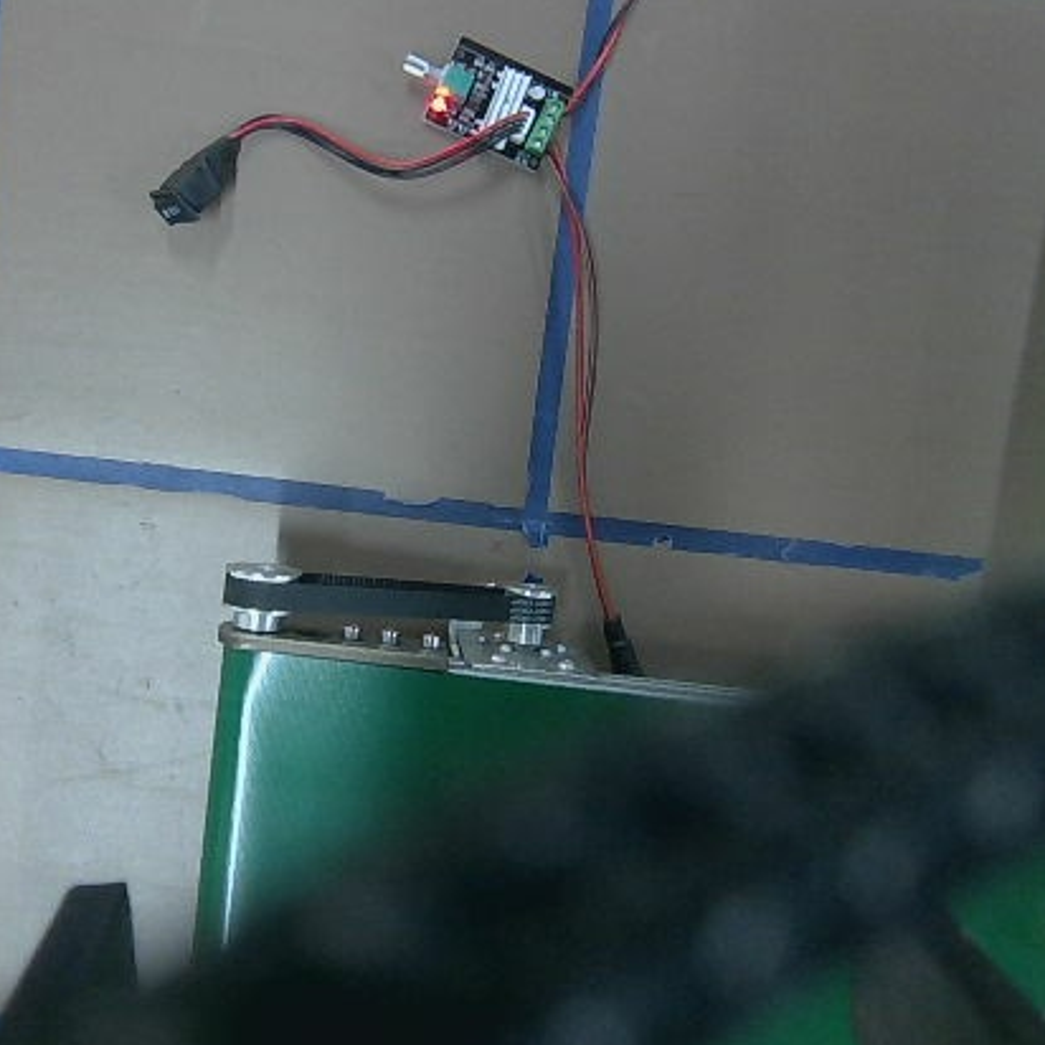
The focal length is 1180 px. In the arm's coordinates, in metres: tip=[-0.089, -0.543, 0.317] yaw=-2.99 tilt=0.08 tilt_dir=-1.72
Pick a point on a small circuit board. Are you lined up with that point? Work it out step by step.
Small circuit board: pixel (480, 84)
Going straight down, the gripper lands at: (481, 903)
Gap right in the picture ≈ 0.031 m
Gap up in the picture ≈ 0.200 m
Picture right, in the arm's axes = (cos(yaw), sin(yaw)) = (cos(-2.99), sin(-2.99)) = (-0.989, -0.151)
Picture up, in the arm's axes = (-sin(yaw), cos(yaw)) = (0.151, -0.989)
Move = gap right · picture right + gap up · picture up = 0.031 · (-0.989, -0.151) + 0.200 · (0.151, -0.989) = (0.000, -0.202) m
New position = tip + move = (-0.089, -0.543) + (0.000, -0.202) = (-0.089, -0.745) m
Distance to move = √(0.000² + (-0.202)²) = 0.202 m
Lined up (within 0.02 m)? 0.202 ≥ 0.02, so no
